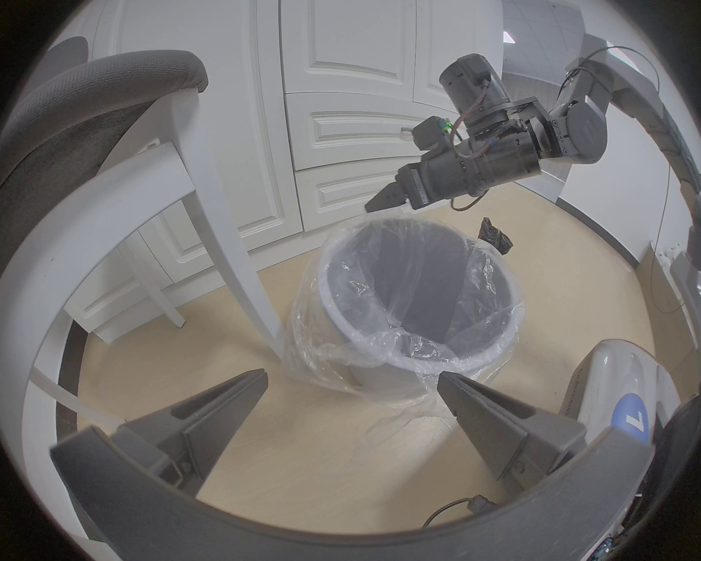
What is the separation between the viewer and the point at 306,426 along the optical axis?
27.6 cm

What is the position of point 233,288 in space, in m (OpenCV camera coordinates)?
(-0.117, 0.007, 0.172)

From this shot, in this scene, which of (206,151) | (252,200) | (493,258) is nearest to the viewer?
(206,151)

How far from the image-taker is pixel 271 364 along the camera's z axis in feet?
1.17

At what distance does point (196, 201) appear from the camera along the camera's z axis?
10.5 centimetres

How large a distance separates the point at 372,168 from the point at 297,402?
635mm

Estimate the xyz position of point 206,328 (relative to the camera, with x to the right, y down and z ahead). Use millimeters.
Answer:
(-368, 123, 408)

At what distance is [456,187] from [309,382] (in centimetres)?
39.2

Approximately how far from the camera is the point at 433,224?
25.7 cm

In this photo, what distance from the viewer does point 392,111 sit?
0.42 meters

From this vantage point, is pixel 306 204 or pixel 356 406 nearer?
pixel 356 406

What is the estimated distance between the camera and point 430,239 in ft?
0.86

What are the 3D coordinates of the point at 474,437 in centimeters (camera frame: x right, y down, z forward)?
(5.2, 6.6, 5.6)

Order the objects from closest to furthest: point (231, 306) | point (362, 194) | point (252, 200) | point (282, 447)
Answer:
point (282, 447)
point (252, 200)
point (231, 306)
point (362, 194)

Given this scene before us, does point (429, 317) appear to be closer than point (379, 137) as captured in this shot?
Yes

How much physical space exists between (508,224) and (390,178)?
2.374 feet

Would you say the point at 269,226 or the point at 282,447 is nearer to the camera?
the point at 282,447

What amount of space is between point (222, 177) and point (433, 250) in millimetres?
450

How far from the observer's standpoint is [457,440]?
0.24 m

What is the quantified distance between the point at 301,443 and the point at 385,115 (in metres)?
0.78

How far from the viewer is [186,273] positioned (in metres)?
0.41

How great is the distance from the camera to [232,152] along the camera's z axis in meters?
0.32

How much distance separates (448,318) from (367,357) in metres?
0.20
